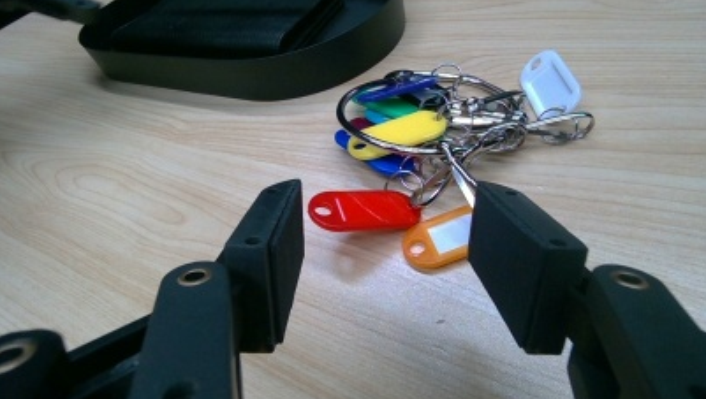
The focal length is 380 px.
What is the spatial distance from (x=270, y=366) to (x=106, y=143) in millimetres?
210

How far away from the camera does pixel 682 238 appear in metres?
0.133

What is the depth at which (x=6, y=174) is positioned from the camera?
263mm

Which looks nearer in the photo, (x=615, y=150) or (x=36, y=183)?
(x=615, y=150)

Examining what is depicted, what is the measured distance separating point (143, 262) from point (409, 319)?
12.8cm

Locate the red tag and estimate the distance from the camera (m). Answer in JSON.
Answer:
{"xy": [363, 208], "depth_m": 0.154}

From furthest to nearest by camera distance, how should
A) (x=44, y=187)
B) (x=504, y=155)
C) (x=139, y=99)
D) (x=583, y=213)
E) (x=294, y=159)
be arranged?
(x=139, y=99)
(x=44, y=187)
(x=294, y=159)
(x=504, y=155)
(x=583, y=213)

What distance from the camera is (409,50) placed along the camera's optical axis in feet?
0.821

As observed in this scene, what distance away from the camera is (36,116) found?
0.312 metres

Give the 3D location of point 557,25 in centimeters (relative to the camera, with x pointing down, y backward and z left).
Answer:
(-10.8, -23.2, -12.6)

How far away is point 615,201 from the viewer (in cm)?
14.8

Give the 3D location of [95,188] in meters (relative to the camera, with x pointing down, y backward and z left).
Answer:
(-0.006, -0.228, 0.153)

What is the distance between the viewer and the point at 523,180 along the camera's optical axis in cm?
16.4

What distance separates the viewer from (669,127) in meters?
0.165

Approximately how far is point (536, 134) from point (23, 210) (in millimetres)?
290

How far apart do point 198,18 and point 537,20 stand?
25.4cm

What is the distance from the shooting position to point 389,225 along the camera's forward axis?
0.498 feet

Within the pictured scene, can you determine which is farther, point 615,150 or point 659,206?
point 615,150
